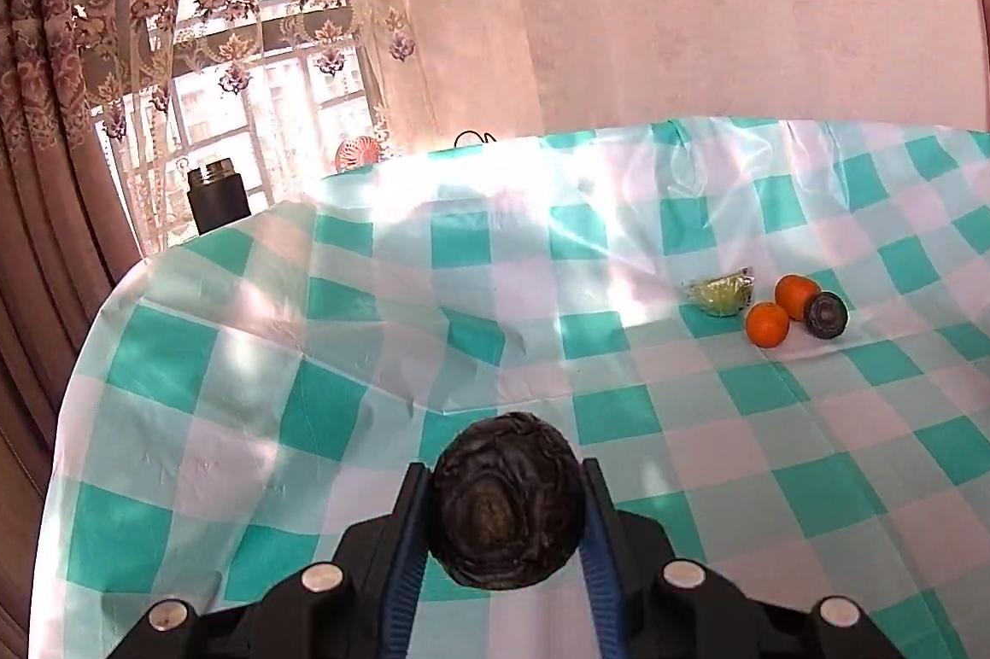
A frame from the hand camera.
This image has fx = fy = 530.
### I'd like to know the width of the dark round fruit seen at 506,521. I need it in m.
Looks like 0.032 metres.

